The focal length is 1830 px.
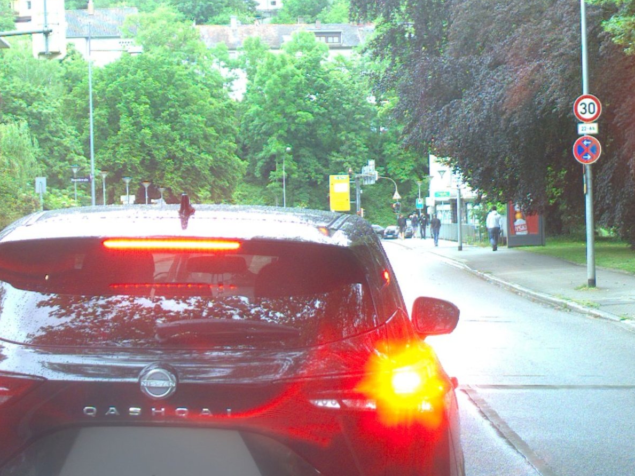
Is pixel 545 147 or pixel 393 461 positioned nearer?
pixel 393 461

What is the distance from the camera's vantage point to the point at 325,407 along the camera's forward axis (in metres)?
5.10

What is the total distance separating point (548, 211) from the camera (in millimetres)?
69423

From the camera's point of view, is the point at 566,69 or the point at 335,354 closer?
the point at 335,354

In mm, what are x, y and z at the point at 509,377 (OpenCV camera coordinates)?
(1991, 1433, 18945)

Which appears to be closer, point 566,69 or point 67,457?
point 67,457

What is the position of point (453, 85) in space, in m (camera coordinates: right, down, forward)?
(4.40, -4.90, 59.13)

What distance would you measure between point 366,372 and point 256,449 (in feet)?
1.24

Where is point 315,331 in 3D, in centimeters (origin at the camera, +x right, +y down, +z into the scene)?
(-1, 27, 521)

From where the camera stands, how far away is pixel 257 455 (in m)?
5.12

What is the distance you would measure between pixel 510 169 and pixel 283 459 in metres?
57.8

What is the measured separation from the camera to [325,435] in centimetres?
510

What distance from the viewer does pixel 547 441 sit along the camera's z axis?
13422 millimetres

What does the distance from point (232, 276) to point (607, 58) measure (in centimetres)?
4115

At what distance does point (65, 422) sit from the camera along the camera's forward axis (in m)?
5.12

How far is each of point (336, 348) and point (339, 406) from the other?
0.20 m

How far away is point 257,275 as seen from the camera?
200 inches

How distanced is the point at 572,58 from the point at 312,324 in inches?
1586

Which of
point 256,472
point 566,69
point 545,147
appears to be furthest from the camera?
point 545,147

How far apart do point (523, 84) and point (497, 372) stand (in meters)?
34.9

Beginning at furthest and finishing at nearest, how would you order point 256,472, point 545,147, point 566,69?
point 545,147
point 566,69
point 256,472

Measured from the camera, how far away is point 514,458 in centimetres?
1236

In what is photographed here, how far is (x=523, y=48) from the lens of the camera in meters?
55.6
